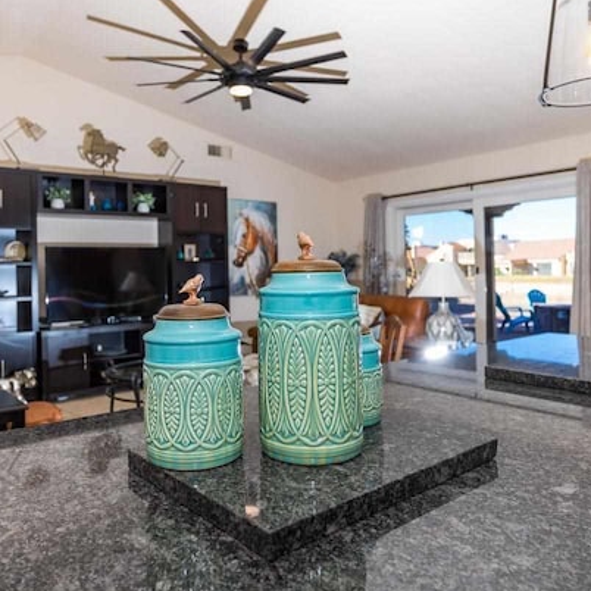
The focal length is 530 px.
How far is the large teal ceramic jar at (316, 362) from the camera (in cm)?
66.2
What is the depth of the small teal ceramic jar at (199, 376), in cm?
65.8
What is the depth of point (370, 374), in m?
0.824
